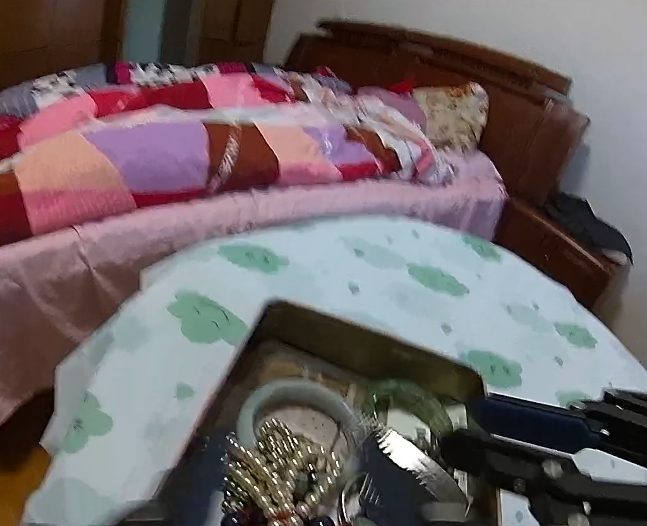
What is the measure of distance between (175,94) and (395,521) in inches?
44.03

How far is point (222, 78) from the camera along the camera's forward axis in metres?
1.12

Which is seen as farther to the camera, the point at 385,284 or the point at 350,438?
the point at 385,284

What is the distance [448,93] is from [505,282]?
1.48 meters

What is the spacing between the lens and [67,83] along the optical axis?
1326 millimetres

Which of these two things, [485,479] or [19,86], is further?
[19,86]

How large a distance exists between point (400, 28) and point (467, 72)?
0.59m

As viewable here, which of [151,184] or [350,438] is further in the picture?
[151,184]

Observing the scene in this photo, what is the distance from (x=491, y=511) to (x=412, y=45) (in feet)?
7.53

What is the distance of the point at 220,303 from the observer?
0.28 meters

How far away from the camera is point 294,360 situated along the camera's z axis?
252mm

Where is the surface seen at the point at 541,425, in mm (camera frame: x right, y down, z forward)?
(94, 63, 135)

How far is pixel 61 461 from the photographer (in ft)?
0.50

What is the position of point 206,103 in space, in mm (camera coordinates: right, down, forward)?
(-316, -462, 1005)

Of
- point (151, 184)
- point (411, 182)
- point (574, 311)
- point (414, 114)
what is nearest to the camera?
point (574, 311)

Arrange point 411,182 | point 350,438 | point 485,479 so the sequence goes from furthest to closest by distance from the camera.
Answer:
point 411,182 → point 350,438 → point 485,479

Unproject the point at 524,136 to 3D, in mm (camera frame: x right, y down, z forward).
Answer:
(867, -585, 1477)

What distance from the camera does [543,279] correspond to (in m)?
0.47

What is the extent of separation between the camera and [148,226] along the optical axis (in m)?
0.68

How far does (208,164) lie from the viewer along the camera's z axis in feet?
2.56

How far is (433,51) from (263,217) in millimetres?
1635

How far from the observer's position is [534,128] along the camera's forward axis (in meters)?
1.44

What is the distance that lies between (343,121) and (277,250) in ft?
3.26
